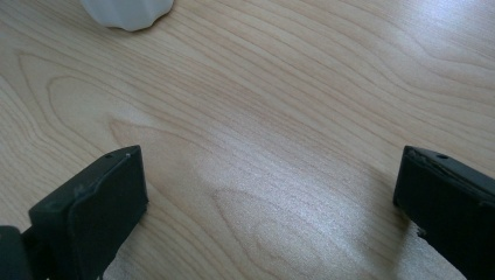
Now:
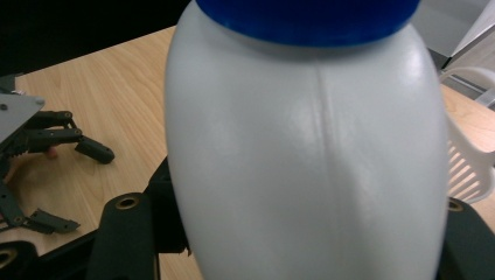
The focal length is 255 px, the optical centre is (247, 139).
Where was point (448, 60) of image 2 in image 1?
out of view
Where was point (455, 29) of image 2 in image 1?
out of view
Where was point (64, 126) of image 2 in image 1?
out of view
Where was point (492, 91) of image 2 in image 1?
out of view
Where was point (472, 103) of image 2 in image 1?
out of view
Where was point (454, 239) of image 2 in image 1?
out of view
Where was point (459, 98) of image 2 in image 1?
out of view
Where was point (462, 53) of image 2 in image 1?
out of view
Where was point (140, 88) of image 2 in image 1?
out of view
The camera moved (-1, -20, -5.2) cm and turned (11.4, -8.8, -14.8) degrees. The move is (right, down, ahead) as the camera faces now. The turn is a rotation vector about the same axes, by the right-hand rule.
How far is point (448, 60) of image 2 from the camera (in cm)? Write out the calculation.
Same point in image 1: out of view, so can't triangulate
Depth ~ 136.0 cm
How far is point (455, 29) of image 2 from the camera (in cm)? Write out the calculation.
Same point in image 1: out of view, so can't triangulate
Depth ~ 128.0 cm
